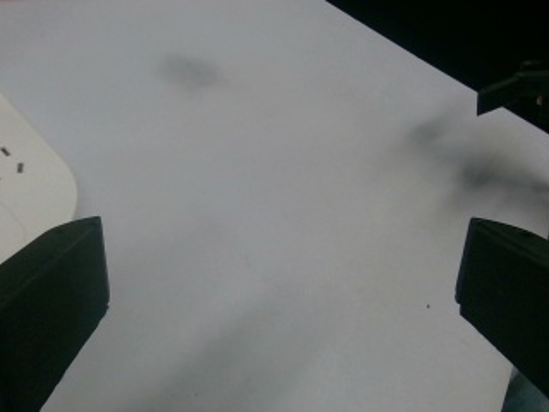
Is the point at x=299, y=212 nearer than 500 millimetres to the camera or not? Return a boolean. true
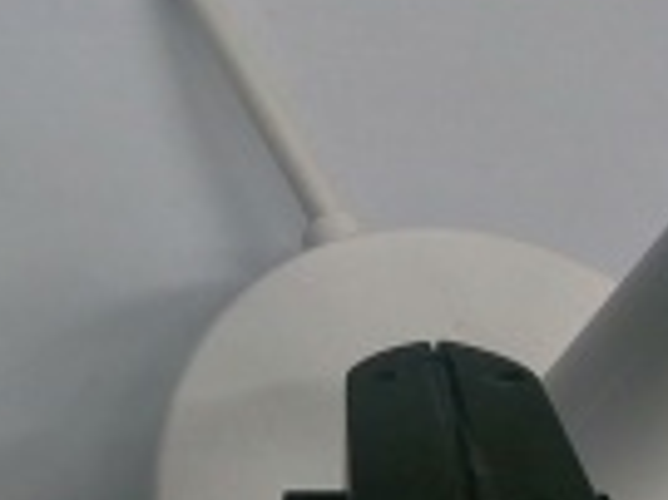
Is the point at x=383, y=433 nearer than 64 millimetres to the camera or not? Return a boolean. false
